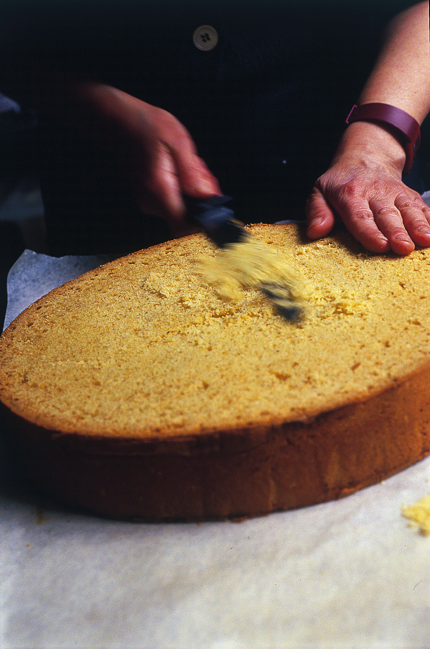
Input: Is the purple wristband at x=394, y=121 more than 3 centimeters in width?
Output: No.
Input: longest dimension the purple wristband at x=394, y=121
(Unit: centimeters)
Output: 7.0 centimeters end to end.
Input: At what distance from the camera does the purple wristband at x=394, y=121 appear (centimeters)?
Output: About 59.5 centimeters from the camera.
